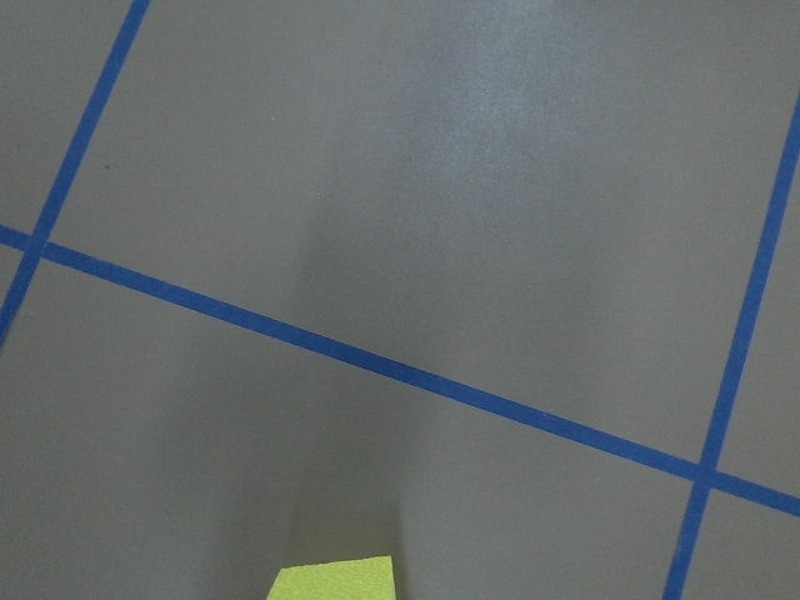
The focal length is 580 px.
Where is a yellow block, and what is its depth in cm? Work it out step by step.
Position in the image: (348, 580)
Opposite edges: (276, 578), (393, 578)
Span in the image = 393 - 276 = 117 px
True span ≈ 6.2 cm
Depth = focal length * true span / span in the image = 580 * 6.2 / 117 = 30.7 cm
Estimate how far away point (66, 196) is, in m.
0.332
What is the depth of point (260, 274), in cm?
33.0
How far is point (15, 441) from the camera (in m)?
0.317
